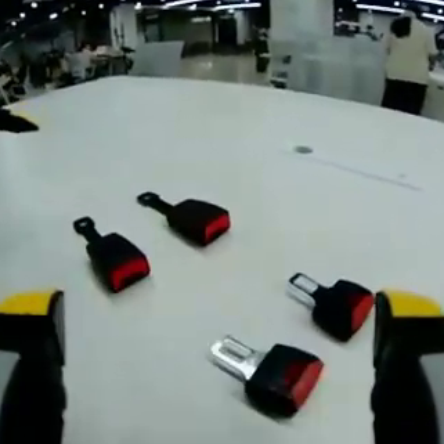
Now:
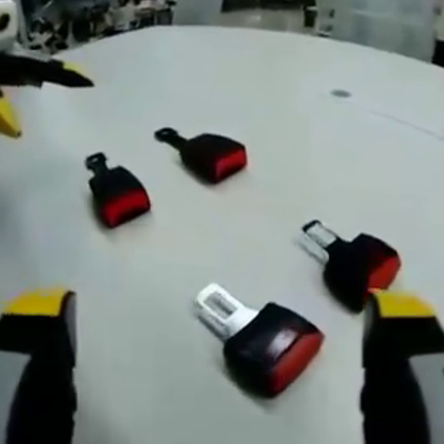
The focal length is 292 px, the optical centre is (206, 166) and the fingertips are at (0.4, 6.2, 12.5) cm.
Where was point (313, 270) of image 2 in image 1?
[302, 314]
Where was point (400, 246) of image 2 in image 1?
[371, 287]
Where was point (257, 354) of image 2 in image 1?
[273, 384]
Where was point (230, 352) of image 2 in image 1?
[252, 387]
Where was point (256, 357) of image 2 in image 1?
[272, 387]
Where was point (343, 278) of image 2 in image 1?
[331, 318]
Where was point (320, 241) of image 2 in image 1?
[306, 289]
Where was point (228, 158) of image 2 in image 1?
[214, 223]
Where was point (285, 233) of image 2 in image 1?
[274, 285]
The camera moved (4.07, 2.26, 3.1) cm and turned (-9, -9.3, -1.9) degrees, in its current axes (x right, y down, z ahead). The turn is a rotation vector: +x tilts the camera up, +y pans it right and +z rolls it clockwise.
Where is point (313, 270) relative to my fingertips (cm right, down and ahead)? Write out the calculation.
In image 1: (302, 314)
Lens distortion: too large to triangulate
Depth ≈ 21.0 cm
Right of the camera ≈ 8.5 cm
Down from the camera ≈ 8.2 cm
Offset = (right, down, depth) − fingertips = (8.5, 8.2, 21.0) − (0.4, 6.2, 12.5) = (8.1, 2.0, 8.5) cm
Would the fingertips close on that exact spot? no
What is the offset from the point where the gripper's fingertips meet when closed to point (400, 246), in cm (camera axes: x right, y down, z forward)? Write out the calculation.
In image 1: (371, 287)
Lens distortion: significant, but it mostly cancels in the depth
With the camera's turn undone = (371, 287) rotated by (9, 9.3, 1.9) degrees = (425, 253)
Shift in x = 425 − 400 = 25 px
Pixels from centre = 425 − 206 = 219 px
Depth = (focal length × move right − pixels from centre × move ahead) / shift = (292 × 4.07 − 219 × 3.1) / 25 = (1188.44 − 678.9) / 25 = 509.54 / 25 = 20.4 cm
Right of the camera ≈ 16.7 cm
Down from the camera ≈ 6.9 cm
Offset = (right, down, depth) − fingertips = (16.7, 6.9, 20.4) − (0.4, 6.2, 12.5) = (16.3, 0.7, 7.9) cm
Would the fingertips close on that exact spot? no
